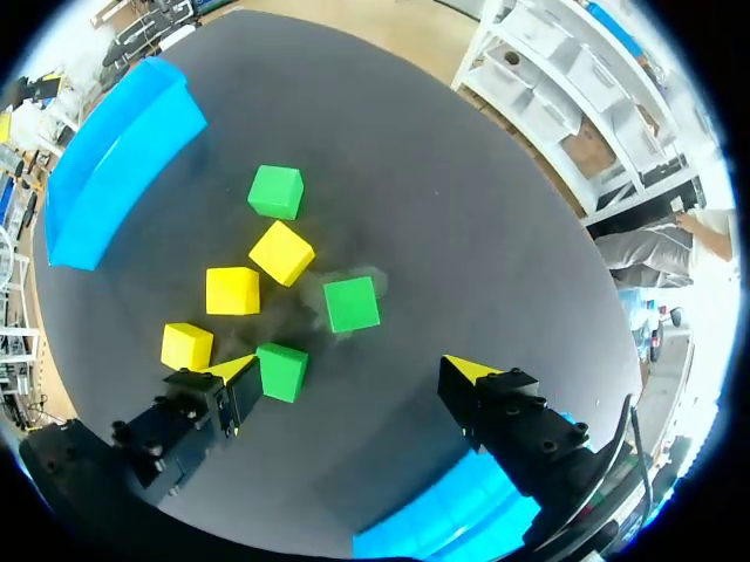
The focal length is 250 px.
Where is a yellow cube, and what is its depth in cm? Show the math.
Position in the image: (279, 252)
Opposite edges: (267, 272), (297, 236)
Size in the image = √((297 - 267)² + (272 - 236)²) = 47 px
True size ≈ 2.9 cm
Depth = focal length × true size / size in the image = 250 × 2.9 / 47 = 15.4 cm
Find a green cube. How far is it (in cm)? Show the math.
Position in the image: (349, 299)
Opposite edges: (347, 280), (357, 330)
Size in the image = √((357 - 347)² + (330 - 280)²) = 51 px
True size ≈ 2.9 cm
Depth = focal length × true size / size in the image = 250 × 2.9 / 51 = 14.2 cm
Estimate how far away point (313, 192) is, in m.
0.18
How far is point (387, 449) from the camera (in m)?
0.15
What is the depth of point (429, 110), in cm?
19.7
